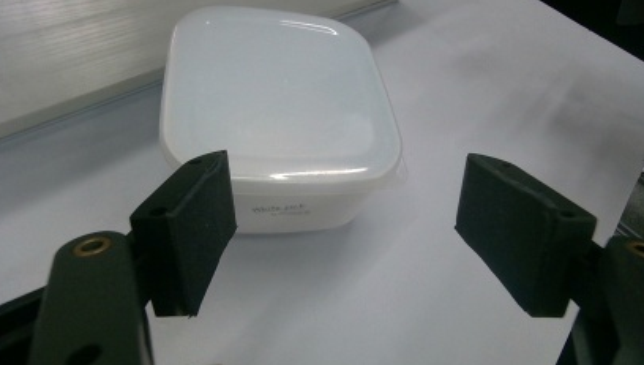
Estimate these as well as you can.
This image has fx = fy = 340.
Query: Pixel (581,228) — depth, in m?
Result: 0.072 m
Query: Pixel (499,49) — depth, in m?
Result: 0.383 m
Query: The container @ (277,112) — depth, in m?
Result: 0.163 m
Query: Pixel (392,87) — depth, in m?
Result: 0.297 m
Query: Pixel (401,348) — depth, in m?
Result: 0.178 m
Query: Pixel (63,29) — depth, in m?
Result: 0.226 m
